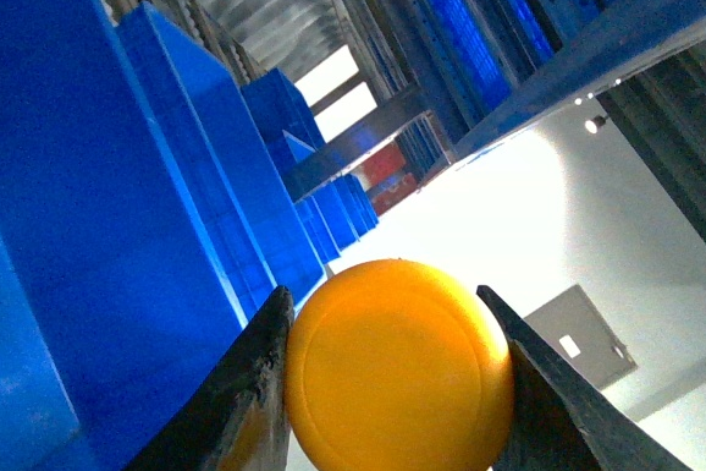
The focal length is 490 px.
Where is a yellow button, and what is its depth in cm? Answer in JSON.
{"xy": [400, 354], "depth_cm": 7.8}
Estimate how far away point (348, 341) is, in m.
0.079
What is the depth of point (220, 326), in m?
0.367
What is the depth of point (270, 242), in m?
0.819
